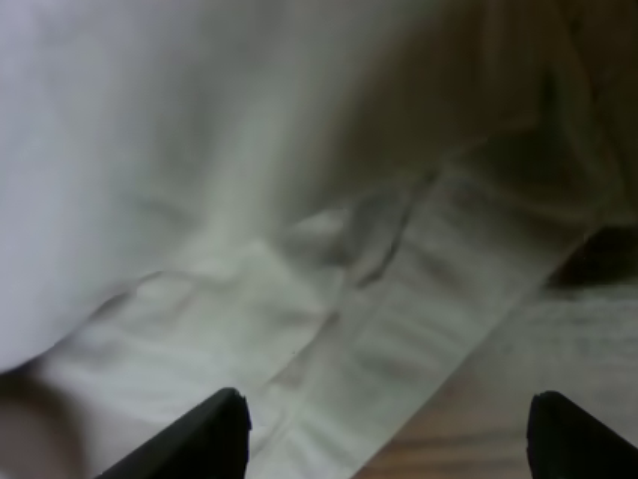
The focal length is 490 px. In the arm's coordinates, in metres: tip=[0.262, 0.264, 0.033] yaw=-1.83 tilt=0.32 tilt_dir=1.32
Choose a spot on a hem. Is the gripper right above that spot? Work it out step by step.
Hem: at (407, 283)
Where the gripper would land: (432, 316)
Error right in the picture ≈ -0.007 m
Error up in the picture ≈ 0.008 m
Picture right, in the arm's axes = (cos(yaw), sin(yaw)) = (cos(-1.83), sin(-1.83)) = (-0.256, -0.967)
Picture up, in the arm's axes = (-sin(yaw), cos(yaw)) = (0.967, -0.256)
Move = error right × picture right + error up × picture up = -0.007 × (-0.256, -0.967) + 0.008 × (0.967, -0.256) = (0.010, 0.005) m
Goal = tip + move = (0.262, 0.264) + (0.010, 0.005) = (0.272, 0.269) m
Distance to move = √(0.010² + 0.005²) = 0.011 m
Lined up (within 0.02 m)? 0.011 < 0.02, so yes
